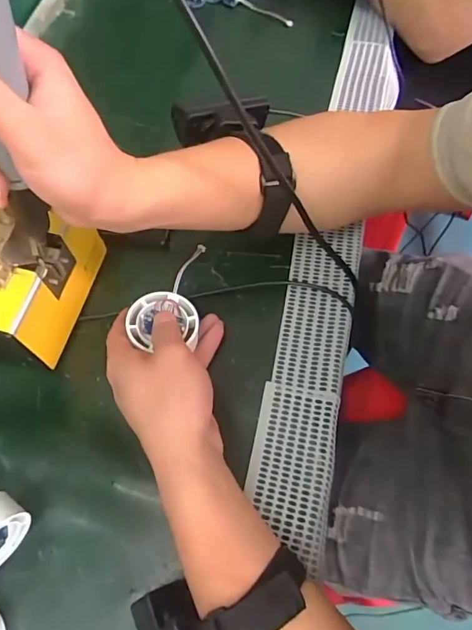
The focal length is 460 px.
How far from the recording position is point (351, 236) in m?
0.383

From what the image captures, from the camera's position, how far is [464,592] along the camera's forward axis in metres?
0.468

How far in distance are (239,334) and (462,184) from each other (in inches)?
7.65

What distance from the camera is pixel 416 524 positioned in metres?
0.472

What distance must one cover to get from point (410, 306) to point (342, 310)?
26.5 cm

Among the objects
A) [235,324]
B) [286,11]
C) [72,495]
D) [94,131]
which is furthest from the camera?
[286,11]

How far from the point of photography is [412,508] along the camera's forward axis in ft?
1.562

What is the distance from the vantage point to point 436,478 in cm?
48.5

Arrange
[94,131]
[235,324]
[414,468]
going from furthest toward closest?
[414,468], [235,324], [94,131]

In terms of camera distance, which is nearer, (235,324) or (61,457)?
(61,457)

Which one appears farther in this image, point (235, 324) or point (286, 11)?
point (286, 11)

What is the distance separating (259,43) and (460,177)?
42.4 cm

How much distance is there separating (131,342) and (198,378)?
72 millimetres

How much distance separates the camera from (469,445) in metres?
0.453

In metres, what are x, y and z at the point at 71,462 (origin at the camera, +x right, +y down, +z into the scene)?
(-0.123, 0.111, 0.337)

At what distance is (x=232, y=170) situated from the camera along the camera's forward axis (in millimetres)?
306

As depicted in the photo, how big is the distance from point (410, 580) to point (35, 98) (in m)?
0.529

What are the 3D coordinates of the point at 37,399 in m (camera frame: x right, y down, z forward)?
(-0.158, 0.067, 0.361)

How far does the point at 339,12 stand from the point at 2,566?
2.270 feet

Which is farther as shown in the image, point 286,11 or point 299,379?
point 286,11

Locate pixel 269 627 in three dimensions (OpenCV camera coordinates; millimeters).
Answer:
(17, 159, 229)

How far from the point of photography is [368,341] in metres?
0.652

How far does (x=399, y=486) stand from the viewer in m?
0.489
